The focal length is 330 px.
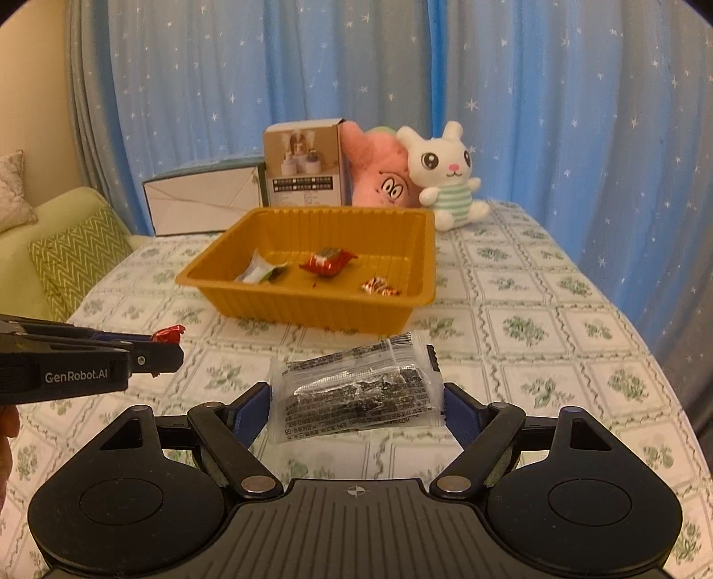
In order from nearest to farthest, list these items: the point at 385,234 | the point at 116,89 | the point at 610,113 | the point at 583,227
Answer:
1. the point at 385,234
2. the point at 610,113
3. the point at 583,227
4. the point at 116,89

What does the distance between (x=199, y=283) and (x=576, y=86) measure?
0.846 meters

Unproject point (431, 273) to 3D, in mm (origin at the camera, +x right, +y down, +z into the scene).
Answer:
(73, -34, 316)

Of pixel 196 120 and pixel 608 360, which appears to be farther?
pixel 196 120

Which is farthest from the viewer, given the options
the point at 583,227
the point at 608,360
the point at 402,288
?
the point at 583,227

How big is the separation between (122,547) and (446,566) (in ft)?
0.166

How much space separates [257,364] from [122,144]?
53.76 inches

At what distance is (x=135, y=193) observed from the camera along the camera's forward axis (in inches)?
45.65

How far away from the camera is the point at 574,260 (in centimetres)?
76.0

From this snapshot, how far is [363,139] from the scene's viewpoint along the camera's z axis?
0.527m

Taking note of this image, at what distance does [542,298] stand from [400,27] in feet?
2.016

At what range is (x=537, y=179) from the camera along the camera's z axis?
0.687 meters

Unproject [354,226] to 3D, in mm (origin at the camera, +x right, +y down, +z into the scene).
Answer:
(-1, -116, 462)

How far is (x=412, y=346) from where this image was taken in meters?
0.141

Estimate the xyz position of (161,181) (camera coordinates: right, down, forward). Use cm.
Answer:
(-38.8, -25.4, 55.2)

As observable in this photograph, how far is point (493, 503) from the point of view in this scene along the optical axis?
0.162 ft

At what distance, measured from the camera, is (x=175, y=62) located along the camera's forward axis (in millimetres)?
759

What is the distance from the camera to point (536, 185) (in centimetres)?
69.8

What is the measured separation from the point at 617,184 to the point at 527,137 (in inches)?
10.12

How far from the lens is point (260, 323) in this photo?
0.371 m

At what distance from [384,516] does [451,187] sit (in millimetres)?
541

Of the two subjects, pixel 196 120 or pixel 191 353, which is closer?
pixel 191 353

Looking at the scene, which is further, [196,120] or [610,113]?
[196,120]
